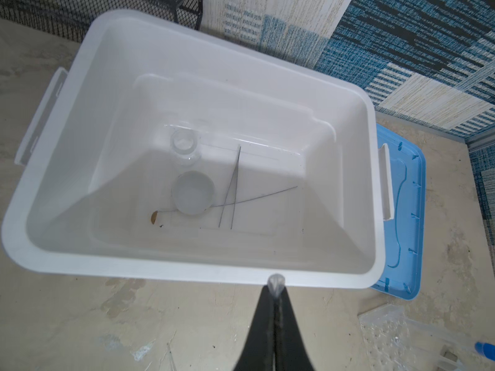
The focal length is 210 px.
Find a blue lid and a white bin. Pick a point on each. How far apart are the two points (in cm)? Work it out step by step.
Blue lid: at (406, 209), depth: about 47.1 cm
White bin: at (183, 268), depth: about 16.9 cm
Gap across the image: about 37.1 cm
Depth gap = 47.1 - 16.9 = 30.2 cm
Distance = sqrt(gap across the image^2 + depth gap^2) = sqrt(37.1^2 + 30.2^2) = 47.8 cm
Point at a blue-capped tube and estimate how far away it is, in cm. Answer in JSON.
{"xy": [488, 351], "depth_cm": 25.3}
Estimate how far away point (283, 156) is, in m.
0.41
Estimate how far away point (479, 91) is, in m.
0.48
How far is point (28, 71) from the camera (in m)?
0.33
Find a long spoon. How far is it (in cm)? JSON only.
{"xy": [257, 197], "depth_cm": 37.7}
